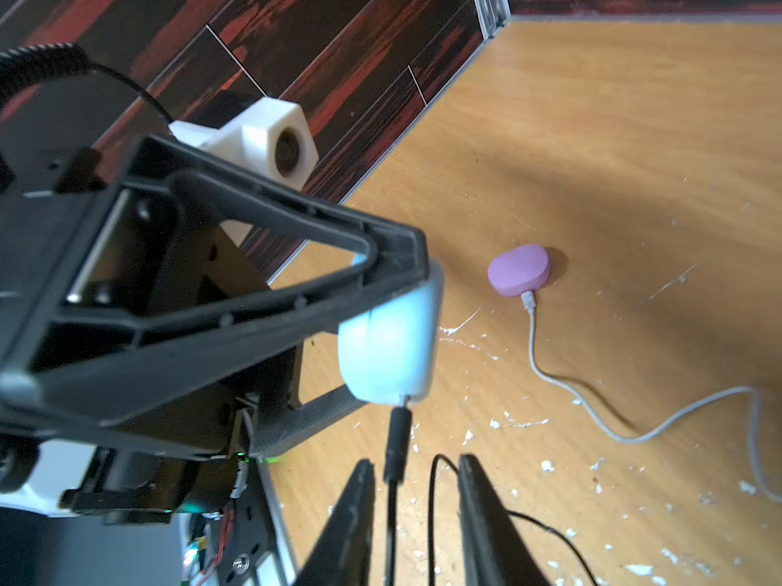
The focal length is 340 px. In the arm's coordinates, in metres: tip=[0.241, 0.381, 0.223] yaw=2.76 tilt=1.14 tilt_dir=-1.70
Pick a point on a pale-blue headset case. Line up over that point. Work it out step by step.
Pale-blue headset case: at (389, 344)
Spot straight below the gripper: (543, 515)
Offset right in the picture ≈ 0.008 m (as if seen from straight overhead; perspective puts the point's pixel left of the landing spot)
Offset up in the picture ≈ 0.025 m
Picture right, in the arm's axes = (cos(yaw), sin(yaw)) = (cos(2.76), sin(2.76)) = (-0.928, 0.372)
Picture up, in the arm's axes = (-sin(yaw), cos(yaw)) = (-0.372, -0.928)
Move = offset right · picture right + offset up · picture up = 0.008 · (-0.928, 0.372) + 0.025 · (-0.372, -0.928) = (-0.017, -0.020) m
New position = tip + move = (0.241, 0.381) + (-0.017, -0.020) = (0.224, 0.361) m
Length of the move = √((-0.017)² + (-0.020)²) = 0.026 m
Lined up already (within 0.02 m)? 0.026 ≥ 0.02, so no
